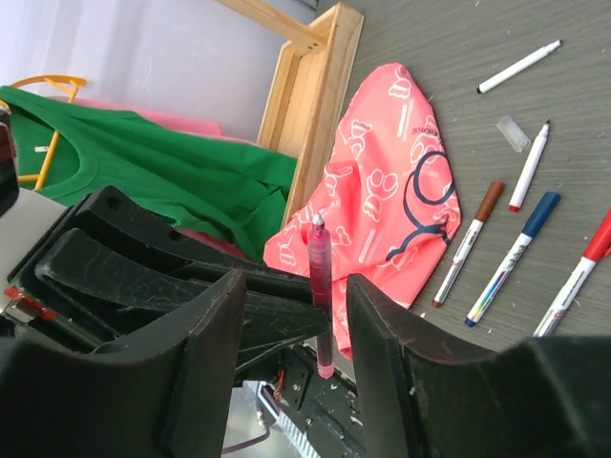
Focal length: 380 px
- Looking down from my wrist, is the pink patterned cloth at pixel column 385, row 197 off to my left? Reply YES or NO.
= NO
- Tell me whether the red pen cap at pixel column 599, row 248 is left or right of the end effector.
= right
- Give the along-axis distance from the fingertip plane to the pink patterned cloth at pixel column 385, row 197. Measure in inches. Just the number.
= 9.5
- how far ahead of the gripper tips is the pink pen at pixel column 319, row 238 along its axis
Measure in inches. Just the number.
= 0.5
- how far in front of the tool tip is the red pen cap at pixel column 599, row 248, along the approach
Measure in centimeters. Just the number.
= 8.7
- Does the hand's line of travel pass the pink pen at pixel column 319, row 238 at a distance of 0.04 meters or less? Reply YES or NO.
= YES
